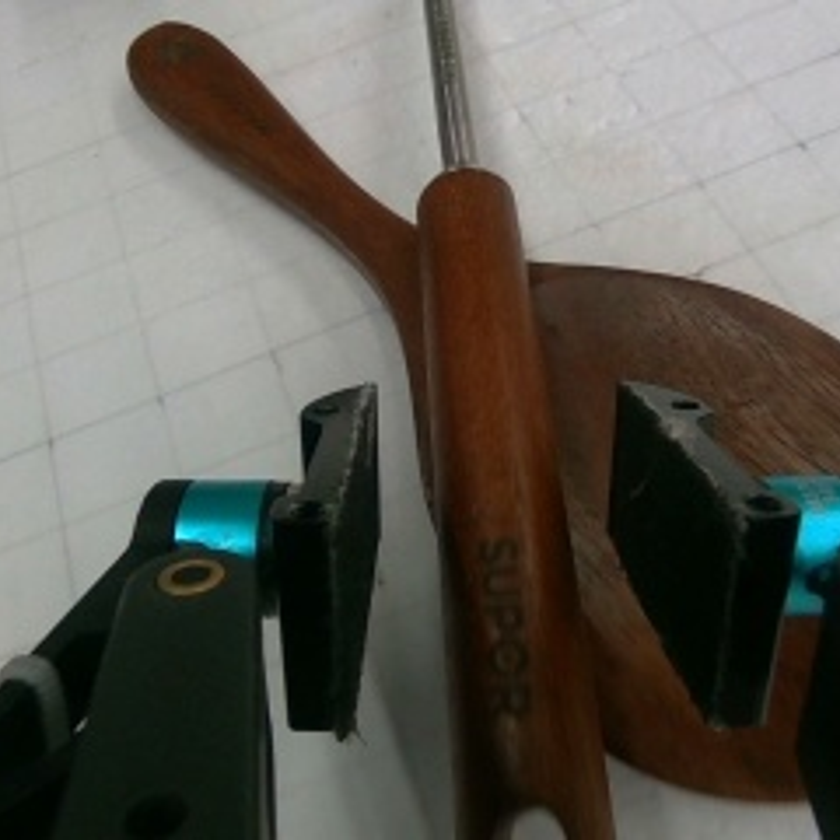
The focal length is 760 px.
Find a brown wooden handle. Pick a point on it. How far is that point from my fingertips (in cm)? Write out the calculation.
Where the fingertips would meet: pixel (481, 476), depth: about 11.2 cm
Brown wooden handle: pixel (526, 743), depth: about 7.1 cm
Forward = object depth - fingertip depth = 7.1 - 11.2 = -4.1 cm
Right of the fingertips: about 0.1 cm
Down from the fingertips: about 2.2 cm
Straight-line distance = sqrt(forward^2 + right^2 + down^2) = sqrt((-4.1)^2 + 0.1^2 + 2.2^2) = 4.7 cm
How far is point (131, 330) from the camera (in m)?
0.163
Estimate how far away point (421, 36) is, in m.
0.191
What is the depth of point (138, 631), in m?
0.062
